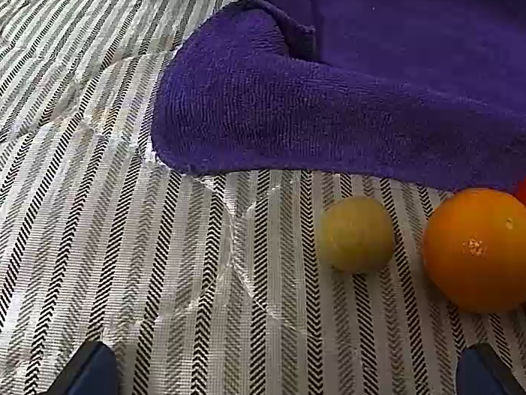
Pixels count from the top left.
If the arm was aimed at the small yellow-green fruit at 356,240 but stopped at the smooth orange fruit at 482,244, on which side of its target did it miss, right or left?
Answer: Right
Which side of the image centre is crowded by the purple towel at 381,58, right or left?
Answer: Right
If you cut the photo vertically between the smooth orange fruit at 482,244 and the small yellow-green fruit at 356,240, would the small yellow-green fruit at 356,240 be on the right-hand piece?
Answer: No
